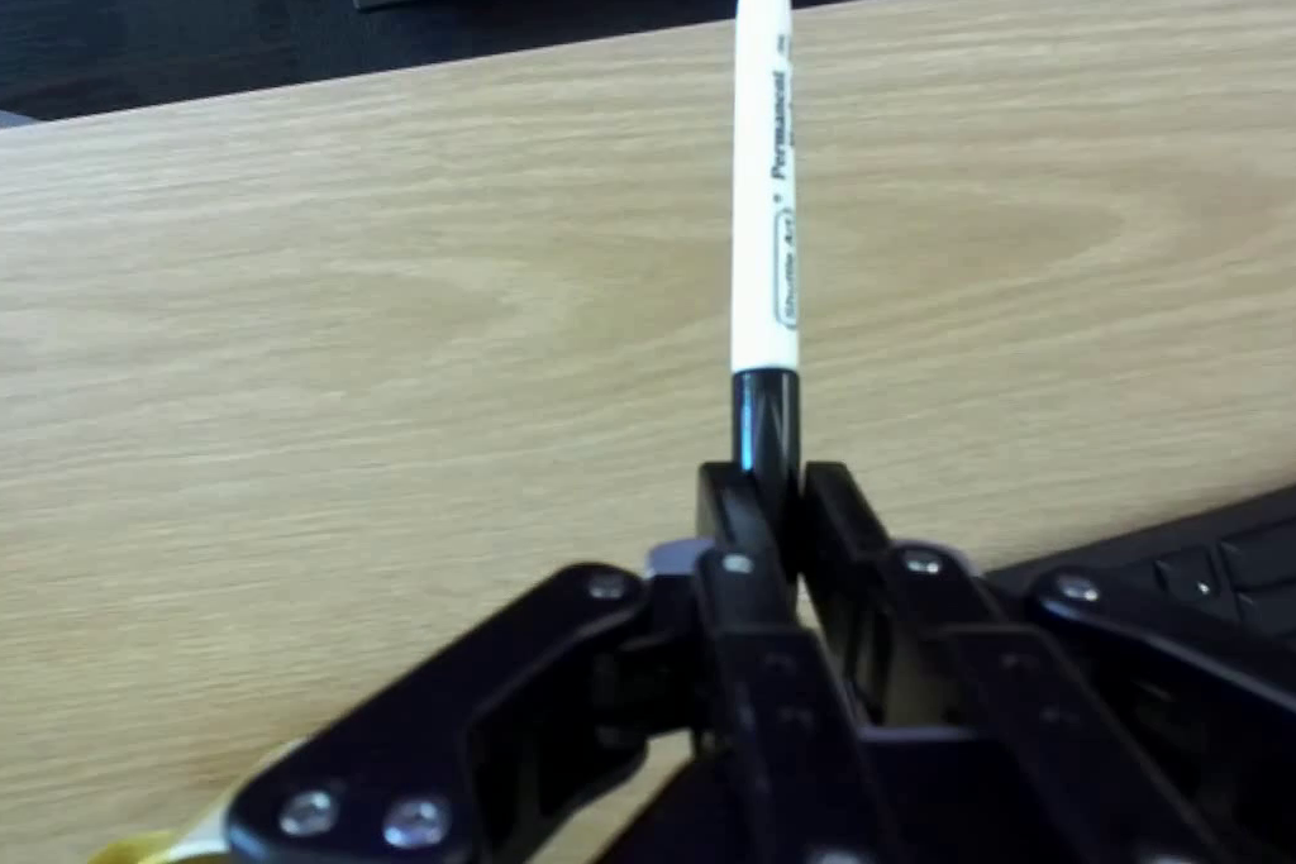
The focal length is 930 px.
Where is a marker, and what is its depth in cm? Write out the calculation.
Location: (762, 77)
Edge pixels: (732, 246), (795, 246)
Apparent size = 795 - 732 = 63 px
Actual size ~ 1.2 cm
Depth = focal length * actual size / apparent size = 930 * 1.2 / 63 = 17.7 cm
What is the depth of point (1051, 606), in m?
0.119
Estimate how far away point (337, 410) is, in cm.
36.7
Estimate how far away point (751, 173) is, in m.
0.177
